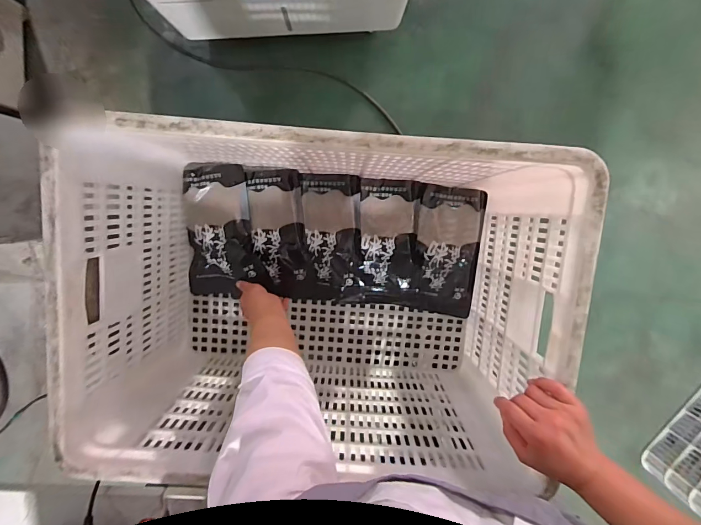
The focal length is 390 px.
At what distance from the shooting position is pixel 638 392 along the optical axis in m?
1.35

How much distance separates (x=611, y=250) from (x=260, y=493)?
4.516 ft

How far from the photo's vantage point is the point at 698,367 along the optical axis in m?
1.33

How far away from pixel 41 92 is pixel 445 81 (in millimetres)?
1209

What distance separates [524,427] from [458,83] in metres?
1.09

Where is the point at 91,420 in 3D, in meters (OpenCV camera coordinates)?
(-0.333, 0.204, 0.505)

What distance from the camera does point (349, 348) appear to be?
0.81m

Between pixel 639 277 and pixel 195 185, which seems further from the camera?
pixel 639 277

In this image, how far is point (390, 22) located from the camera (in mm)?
1023

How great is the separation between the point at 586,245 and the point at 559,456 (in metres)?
0.23

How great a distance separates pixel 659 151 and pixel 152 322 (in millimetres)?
1556

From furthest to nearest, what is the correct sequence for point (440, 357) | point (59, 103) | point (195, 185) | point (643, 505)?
point (59, 103)
point (440, 357)
point (195, 185)
point (643, 505)

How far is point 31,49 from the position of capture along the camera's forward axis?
1169mm

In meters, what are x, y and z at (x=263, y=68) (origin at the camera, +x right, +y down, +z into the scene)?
(-0.278, -0.623, 1.254)

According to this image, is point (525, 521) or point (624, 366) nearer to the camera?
point (525, 521)

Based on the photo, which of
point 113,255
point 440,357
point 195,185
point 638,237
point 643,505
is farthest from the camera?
point 638,237

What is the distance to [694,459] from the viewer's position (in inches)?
48.30

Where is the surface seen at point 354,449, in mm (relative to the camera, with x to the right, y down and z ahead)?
(6, 256, 537)

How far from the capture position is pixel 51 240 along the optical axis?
421 mm

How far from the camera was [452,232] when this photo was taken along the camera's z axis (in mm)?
722

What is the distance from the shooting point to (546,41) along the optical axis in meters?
1.19

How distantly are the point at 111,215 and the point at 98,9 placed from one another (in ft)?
3.42

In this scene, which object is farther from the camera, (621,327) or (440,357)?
(621,327)
